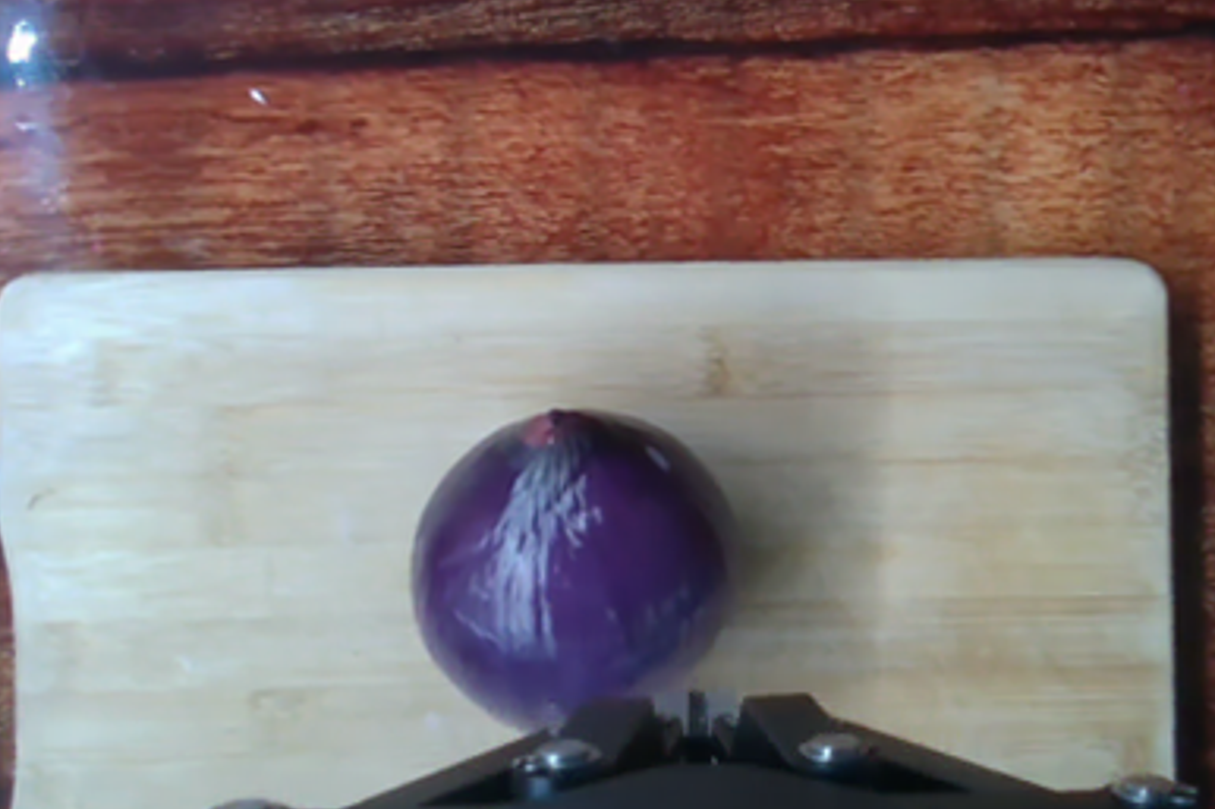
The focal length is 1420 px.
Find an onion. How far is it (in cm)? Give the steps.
Position in the image: (574, 558)
Opposite edges: (417, 612), (727, 509)
Span in pixels = sqrt((727 - 417)^2 + (612 - 509)^2) = 327 px
Physical span ≈ 8.2 cm
Depth = focal length * physical span / span in pixels = 1420 * 8.2 / 327 = 35.6 cm
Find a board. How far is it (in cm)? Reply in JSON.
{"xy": [974, 467], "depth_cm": 41.2}
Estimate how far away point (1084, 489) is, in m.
0.413
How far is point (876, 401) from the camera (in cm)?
41.1
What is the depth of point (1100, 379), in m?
0.413
